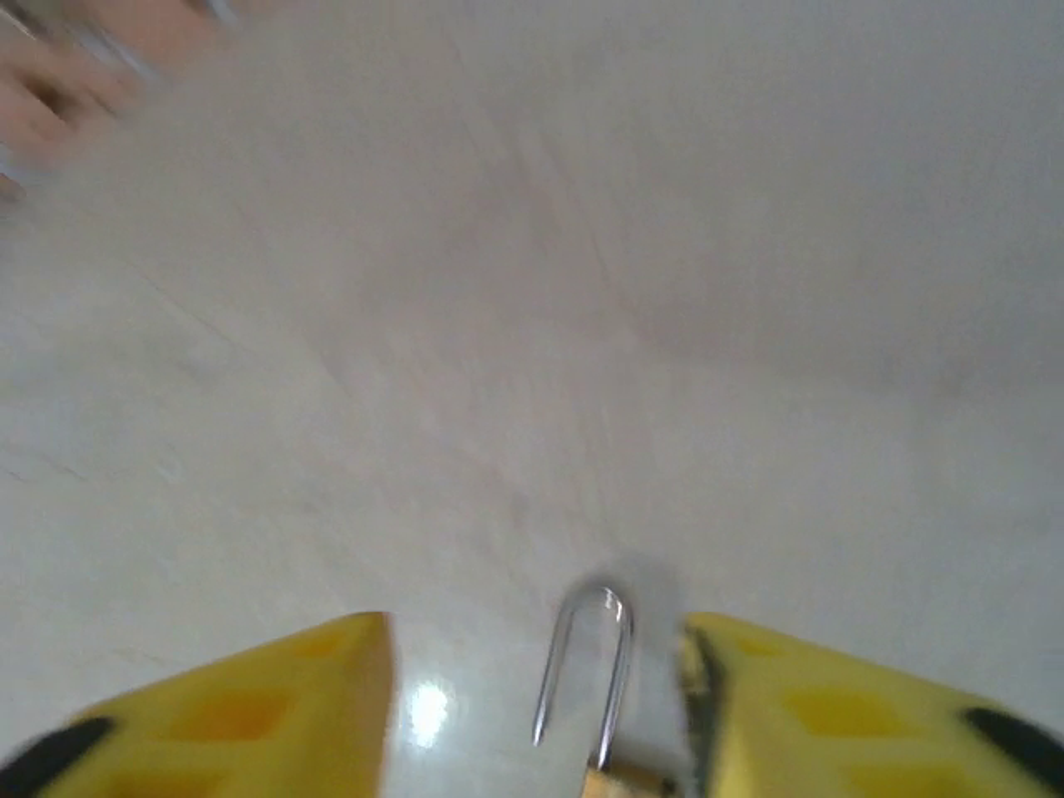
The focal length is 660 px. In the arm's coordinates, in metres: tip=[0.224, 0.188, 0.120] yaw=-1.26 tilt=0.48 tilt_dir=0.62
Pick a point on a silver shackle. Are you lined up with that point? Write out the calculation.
Silver shackle: at (619, 667)
Where the gripper would land: (590, 513)
Offset right in the picture ~ 0.008 m
Offset up in the picture ~ -0.049 m
Picture right, in the arm's axes = (cos(yaw), sin(yaw)) = (cos(-1.26), sin(-1.26)) = (0.306, -0.952)
Picture up, in the arm's axes = (-sin(yaw), cos(yaw)) = (0.952, 0.306)
Move = offset right * picture right + offset up * picture up = 0.008 * (0.306, -0.952) + (-0.049) * (0.952, 0.306) = (-0.044, -0.023) m
Target = tip + move = (0.224, 0.188) + (-0.044, -0.023) = (0.180, 0.165) m
Length of the move = sqrt((-0.044)**2 + (-0.023)**2) = 0.050 m
Lined up (within 0.02 m)? 0.050 >= 0.02, so no
